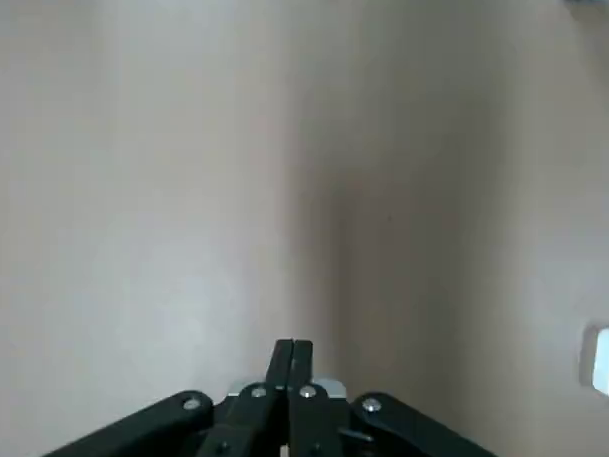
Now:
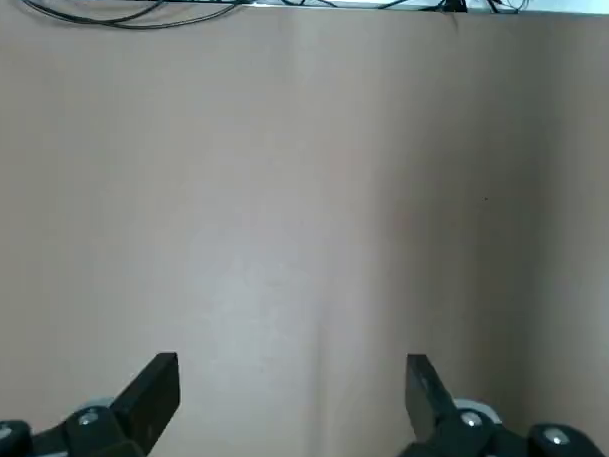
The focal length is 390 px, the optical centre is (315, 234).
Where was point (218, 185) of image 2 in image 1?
[13, 230]
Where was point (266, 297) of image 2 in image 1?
[106, 377]
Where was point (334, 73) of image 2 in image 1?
[166, 57]
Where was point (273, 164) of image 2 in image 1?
[92, 194]
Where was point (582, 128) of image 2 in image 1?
[504, 116]
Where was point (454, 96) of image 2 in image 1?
[337, 81]
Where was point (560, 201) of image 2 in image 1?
[483, 212]
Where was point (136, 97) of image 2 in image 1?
out of view
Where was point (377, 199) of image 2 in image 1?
[244, 231]
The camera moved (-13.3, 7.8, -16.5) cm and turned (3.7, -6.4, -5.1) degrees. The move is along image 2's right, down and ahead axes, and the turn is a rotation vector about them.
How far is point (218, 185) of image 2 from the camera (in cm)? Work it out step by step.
Match in image 1: (13, 230)
Lens distortion: small
Corrected for the turn = (13, 230) rotated by (-3.7, 6.4, 5.1) degrees = (78, 232)
Parallax in x = 78 - 218 = -140 px
Pixels from centre = 78 - 315 = -237 px
Depth = (focal length × move right - pixels from centre × move ahead) / parallax = (390 × (-13.3) - (-237) × (-16.5)) / (-140) = (-5187 - 3910.5) / (-140) = -9097.5 / (-140) = 65.0 cm
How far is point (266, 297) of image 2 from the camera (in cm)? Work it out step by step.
Match in image 1: (106, 377)
Lens distortion: small
Corrected for the turn = (106, 377) rotated by (-3.7, 6.4, 5.1) degrees = (143, 381)
Parallax in x = 143 - 266 = -123 px
Pixels from centre = 143 - 315 = -172 px
Depth = (focal length × move right - pixels from centre × move ahead) / parallax = (390 × (-13.3) - (-172) × (-16.5)) / (-123) = (-5187 - 2838) / (-123) = -8025 / (-123) = 65.2 cm
